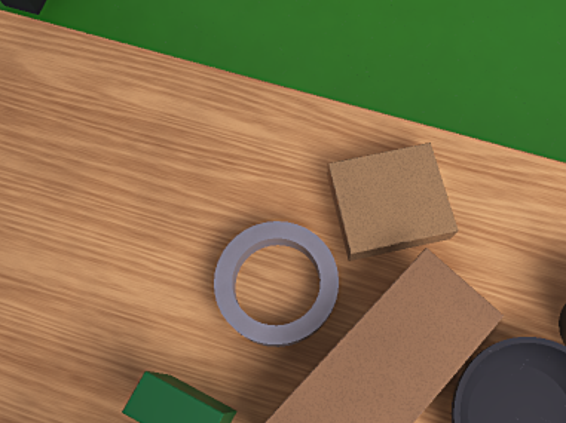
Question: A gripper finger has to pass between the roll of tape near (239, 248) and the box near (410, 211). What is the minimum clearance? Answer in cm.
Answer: 1.5

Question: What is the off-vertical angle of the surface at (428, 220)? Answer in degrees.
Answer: 90

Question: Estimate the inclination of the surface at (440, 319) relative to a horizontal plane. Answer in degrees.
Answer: 0

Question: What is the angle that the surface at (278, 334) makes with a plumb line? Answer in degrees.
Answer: 90

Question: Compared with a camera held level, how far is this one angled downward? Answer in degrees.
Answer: 72

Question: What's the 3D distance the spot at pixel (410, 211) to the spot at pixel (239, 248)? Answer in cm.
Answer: 15.4

